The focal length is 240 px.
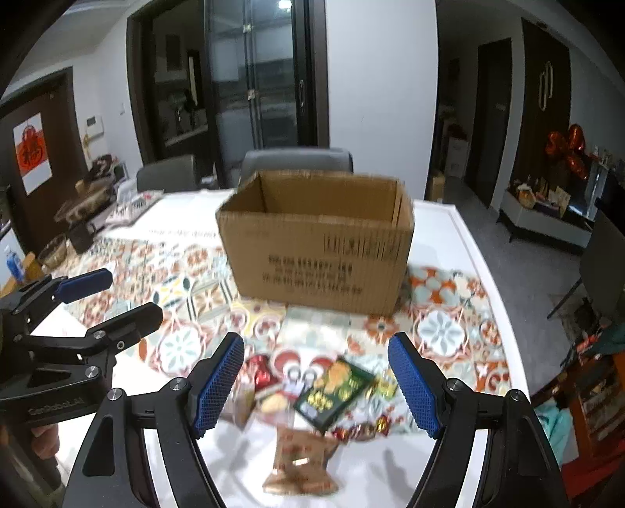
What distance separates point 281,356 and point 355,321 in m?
0.114

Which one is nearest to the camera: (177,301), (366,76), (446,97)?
(177,301)

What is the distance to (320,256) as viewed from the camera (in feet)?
0.903

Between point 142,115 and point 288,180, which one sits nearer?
point 288,180

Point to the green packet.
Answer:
(334, 391)

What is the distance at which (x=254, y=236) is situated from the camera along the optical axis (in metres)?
0.277

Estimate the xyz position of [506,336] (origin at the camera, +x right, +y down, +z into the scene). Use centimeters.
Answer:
(29.9, 10.5, 27.9)

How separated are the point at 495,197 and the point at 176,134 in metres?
3.830

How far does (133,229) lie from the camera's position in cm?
59.4

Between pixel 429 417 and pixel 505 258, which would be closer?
pixel 429 417

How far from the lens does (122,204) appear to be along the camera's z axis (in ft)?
2.001

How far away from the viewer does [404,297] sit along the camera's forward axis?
0.359 meters

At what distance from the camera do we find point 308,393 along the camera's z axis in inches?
9.41

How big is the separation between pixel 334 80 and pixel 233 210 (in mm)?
1183

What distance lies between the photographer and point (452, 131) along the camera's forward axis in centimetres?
266.5

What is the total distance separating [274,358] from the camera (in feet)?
0.954

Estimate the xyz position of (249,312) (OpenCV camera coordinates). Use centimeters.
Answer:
(-10.0, 6.4, 35.0)

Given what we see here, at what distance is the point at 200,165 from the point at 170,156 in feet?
1.681
